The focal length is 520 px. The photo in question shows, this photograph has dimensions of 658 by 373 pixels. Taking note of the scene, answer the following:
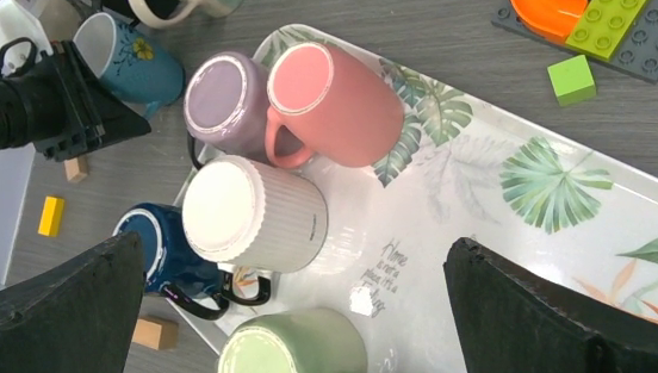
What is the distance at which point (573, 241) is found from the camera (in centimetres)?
36.3

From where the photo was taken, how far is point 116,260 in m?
0.12

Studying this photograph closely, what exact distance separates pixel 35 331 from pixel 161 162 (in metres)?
0.52

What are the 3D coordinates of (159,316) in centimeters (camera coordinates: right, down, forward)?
(-18.1, 13.8, 54.0)

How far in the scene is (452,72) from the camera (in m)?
0.44

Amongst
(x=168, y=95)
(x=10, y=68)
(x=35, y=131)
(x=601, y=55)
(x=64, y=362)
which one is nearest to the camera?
(x=64, y=362)

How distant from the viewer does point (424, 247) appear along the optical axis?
411 millimetres

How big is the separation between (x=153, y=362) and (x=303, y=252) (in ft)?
0.76

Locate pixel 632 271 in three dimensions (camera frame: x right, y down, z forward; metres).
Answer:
(0.198, 0.055, 0.345)

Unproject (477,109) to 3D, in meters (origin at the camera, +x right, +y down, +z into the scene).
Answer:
(0.115, -0.060, 0.407)

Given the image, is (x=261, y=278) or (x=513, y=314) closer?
(x=513, y=314)

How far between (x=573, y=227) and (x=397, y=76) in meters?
0.18

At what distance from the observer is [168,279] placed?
442 millimetres

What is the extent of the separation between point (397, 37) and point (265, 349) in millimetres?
290

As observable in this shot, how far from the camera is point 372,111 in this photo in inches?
15.69

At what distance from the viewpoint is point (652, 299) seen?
0.34 m

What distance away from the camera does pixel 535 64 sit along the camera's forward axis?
404 mm

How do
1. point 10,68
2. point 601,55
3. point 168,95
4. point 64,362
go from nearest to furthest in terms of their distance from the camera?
1. point 64,362
2. point 601,55
3. point 10,68
4. point 168,95

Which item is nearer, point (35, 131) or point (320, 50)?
point (320, 50)

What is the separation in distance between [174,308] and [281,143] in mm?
222

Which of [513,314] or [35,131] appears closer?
[513,314]

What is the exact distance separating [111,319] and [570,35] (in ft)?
1.21

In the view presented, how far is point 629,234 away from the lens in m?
0.35
